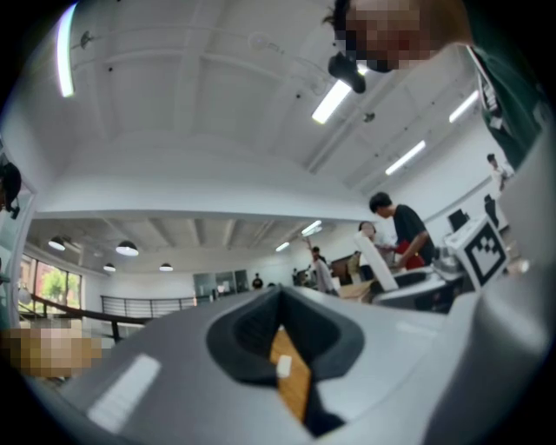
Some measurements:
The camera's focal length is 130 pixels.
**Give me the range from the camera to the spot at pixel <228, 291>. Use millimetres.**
6117 millimetres

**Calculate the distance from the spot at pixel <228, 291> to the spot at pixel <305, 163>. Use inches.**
267.5 inches

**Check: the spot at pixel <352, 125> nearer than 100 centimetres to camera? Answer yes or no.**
no

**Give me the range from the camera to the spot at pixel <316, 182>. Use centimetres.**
296.5 centimetres

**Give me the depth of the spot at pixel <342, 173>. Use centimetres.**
351.6 centimetres

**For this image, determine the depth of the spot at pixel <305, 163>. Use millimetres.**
3119 millimetres

